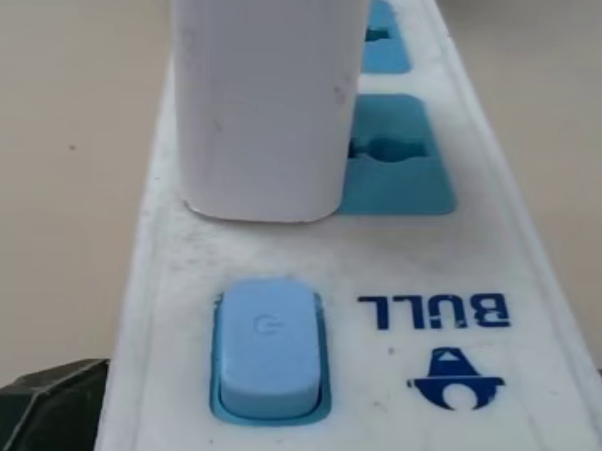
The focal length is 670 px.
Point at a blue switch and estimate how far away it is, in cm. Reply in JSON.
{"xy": [272, 352], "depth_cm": 7.3}
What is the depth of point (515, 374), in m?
0.07
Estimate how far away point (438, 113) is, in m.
0.11
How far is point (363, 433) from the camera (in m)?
0.07
